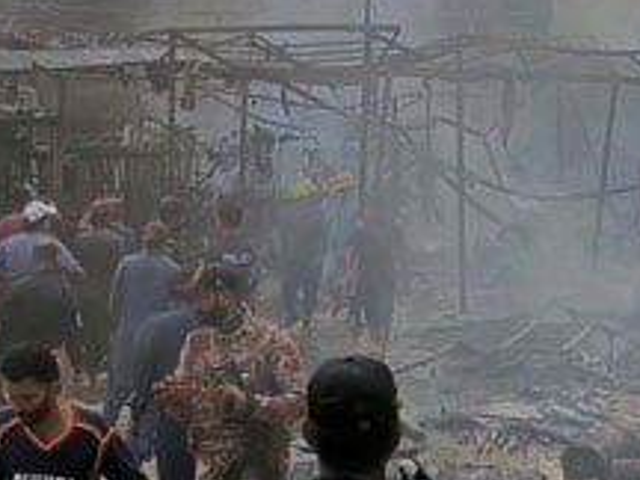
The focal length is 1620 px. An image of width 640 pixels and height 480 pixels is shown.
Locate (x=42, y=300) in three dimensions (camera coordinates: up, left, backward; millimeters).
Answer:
(-397, 1833, -10692)

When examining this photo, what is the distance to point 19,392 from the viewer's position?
5536mm

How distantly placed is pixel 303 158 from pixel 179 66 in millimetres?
12332

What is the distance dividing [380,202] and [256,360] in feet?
39.8

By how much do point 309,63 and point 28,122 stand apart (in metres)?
3.63

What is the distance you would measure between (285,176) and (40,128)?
27.6ft

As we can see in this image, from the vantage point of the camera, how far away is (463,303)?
1977 centimetres

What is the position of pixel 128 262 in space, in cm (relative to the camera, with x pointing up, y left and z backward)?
(-14, 126, -1075)

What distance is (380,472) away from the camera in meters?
3.57

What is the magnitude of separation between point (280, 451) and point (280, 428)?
122mm

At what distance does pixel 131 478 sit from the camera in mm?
5609

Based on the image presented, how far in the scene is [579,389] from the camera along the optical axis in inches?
591

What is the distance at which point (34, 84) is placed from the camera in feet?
70.8

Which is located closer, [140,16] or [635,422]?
[635,422]

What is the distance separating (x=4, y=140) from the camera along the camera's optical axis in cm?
1976

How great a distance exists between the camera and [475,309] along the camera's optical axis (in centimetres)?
2134

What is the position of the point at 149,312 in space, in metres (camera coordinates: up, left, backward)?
(-0.47, 1.12, -10.68)

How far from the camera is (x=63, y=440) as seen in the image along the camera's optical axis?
5448 millimetres

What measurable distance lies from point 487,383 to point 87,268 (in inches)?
162
